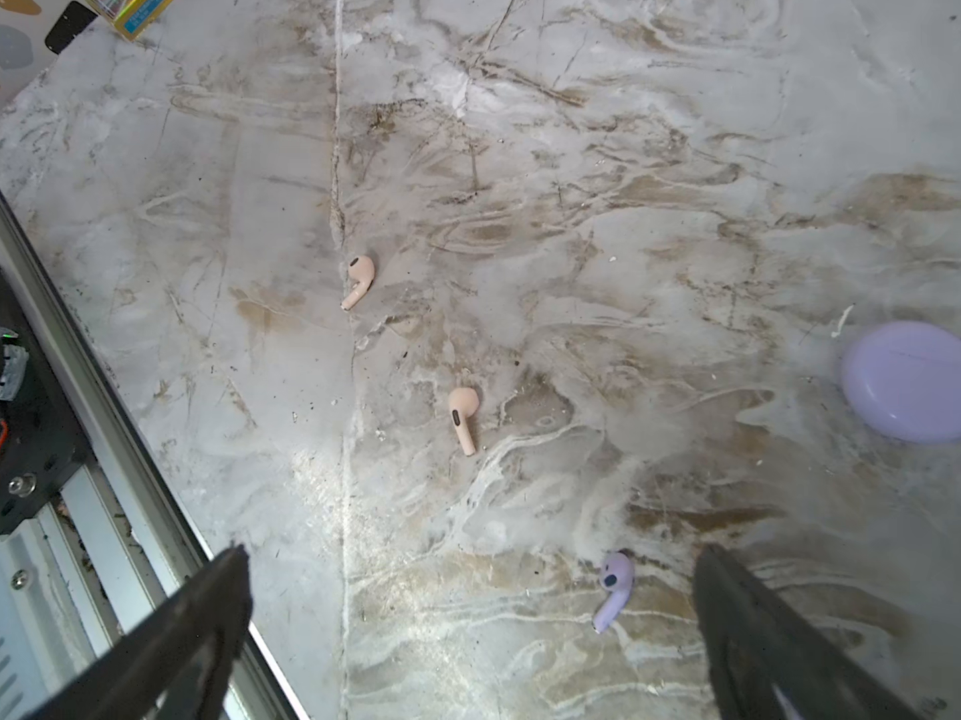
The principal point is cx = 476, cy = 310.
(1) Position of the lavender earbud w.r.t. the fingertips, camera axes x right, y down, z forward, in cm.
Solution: (6.2, 6.0, 10.1)
